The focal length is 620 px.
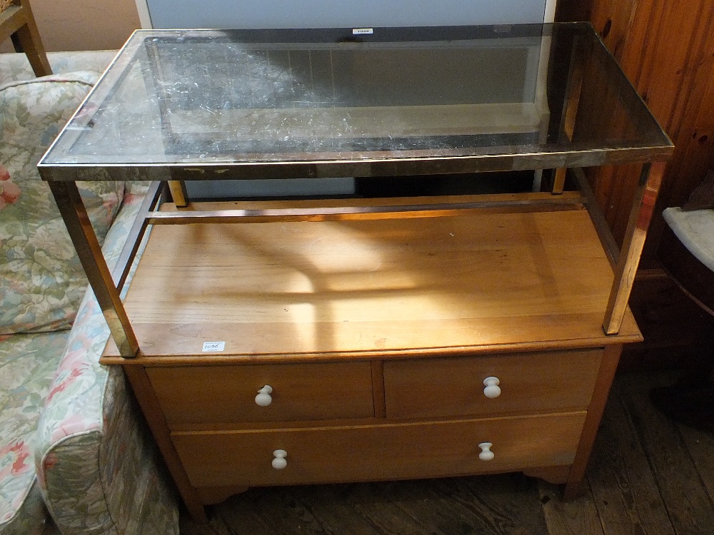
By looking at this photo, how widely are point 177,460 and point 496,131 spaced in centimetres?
85

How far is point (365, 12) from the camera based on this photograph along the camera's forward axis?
1.13 metres

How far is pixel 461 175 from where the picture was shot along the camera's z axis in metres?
1.32

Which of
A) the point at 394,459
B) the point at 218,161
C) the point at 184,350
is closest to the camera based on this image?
the point at 218,161

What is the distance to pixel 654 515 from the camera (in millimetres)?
1327

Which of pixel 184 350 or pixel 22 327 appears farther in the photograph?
pixel 22 327

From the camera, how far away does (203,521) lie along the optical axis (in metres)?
1.35

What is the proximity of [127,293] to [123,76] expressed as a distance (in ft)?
1.24

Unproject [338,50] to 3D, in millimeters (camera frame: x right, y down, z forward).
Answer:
(-33, -375, 1067)

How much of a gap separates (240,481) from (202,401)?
252 millimetres

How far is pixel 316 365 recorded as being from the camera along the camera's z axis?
104cm

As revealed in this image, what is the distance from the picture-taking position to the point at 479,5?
113 cm

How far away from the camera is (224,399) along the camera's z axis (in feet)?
3.56

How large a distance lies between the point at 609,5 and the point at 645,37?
9 cm

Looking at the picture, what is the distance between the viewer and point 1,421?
1148 millimetres

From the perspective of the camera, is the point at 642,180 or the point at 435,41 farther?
the point at 435,41

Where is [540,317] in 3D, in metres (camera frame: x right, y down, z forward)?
(0.31, 0.08, 1.05)

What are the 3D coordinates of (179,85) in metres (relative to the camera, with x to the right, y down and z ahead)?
(-0.28, -0.29, 0.97)

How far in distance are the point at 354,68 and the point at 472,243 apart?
1.34 feet

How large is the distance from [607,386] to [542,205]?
0.35 meters

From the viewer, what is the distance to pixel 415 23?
1.15 metres

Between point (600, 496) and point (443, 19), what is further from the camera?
point (600, 496)

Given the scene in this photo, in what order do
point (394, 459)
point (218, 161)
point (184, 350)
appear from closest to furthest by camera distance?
point (218, 161)
point (184, 350)
point (394, 459)
